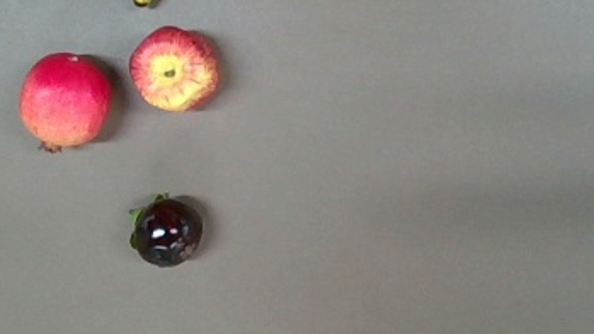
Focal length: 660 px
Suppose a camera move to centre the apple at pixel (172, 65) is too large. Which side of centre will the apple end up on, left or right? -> right
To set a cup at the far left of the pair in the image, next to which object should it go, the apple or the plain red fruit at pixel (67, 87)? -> the plain red fruit
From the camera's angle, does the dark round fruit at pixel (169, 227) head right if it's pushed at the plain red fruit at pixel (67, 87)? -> no
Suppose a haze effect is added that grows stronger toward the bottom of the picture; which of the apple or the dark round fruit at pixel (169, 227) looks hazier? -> the dark round fruit
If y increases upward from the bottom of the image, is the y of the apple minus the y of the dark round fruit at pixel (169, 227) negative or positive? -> positive
